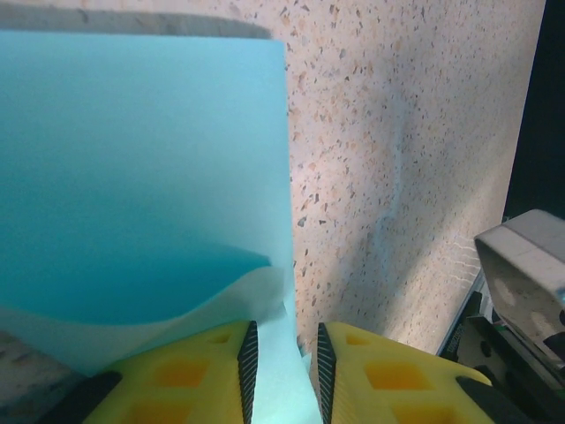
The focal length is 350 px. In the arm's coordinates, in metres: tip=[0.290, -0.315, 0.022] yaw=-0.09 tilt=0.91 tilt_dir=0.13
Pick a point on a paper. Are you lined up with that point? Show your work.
Paper: pixel (146, 190)
Spot straight below the gripper: (257, 322)
Gap right in the picture ~ -0.028 m
Gap up in the picture ~ 0.045 m
Picture right, in the arm's axes = (cos(yaw), sin(yaw)) = (cos(-0.09), sin(-0.09)) = (0.996, -0.090)
Picture up, in the arm's axes = (-sin(yaw), cos(yaw)) = (0.090, 0.996)
Move = gap right * picture right + gap up * picture up = -0.028 * (0.996, -0.090) + 0.045 * (0.090, 0.996) = (-0.024, 0.047) m
New position = tip + move = (0.290, -0.315) + (-0.024, 0.047) = (0.266, -0.268) m
Distance to move = sqrt((-0.024)**2 + 0.047**2) = 0.053 m
Lined up (within 0.02 m)? 0.053 >= 0.02, so no
